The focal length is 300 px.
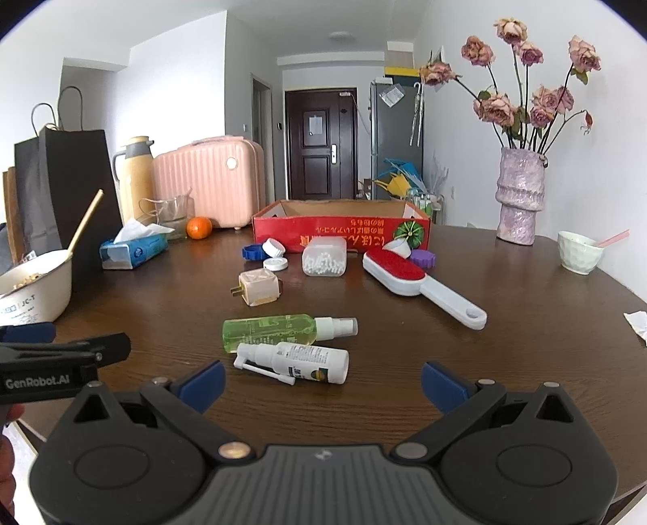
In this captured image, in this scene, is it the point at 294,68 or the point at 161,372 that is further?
the point at 294,68

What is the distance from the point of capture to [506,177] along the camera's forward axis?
0.607 m

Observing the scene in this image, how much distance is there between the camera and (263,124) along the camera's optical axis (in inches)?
149.62

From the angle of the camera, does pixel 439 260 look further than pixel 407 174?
No

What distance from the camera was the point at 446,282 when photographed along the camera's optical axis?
430 millimetres

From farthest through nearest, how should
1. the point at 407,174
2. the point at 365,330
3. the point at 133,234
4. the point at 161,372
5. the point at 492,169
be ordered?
the point at 407,174 > the point at 492,169 > the point at 133,234 > the point at 365,330 > the point at 161,372

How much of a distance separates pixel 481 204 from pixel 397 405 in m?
1.509

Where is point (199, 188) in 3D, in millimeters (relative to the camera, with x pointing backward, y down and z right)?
(-706, -270, -326)

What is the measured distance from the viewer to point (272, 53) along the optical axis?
347.1 cm

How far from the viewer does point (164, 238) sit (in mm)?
608

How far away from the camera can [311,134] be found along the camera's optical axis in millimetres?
4475

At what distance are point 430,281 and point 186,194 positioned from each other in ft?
2.128

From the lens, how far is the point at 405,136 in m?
2.827

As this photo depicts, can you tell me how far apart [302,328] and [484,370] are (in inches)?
6.98

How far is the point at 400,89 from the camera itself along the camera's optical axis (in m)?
2.581

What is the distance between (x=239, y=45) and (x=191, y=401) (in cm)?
376.2

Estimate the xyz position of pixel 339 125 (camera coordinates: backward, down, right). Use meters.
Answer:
(-4.360, -2.707, 0.242)

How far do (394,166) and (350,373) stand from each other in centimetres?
270.3

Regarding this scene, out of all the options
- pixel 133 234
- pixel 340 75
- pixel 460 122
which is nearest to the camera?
pixel 133 234

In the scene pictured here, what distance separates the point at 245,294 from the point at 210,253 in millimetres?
268

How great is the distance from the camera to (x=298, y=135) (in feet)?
14.784

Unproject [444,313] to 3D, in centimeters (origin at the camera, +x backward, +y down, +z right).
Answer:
(-34.6, 2.6, 14.5)
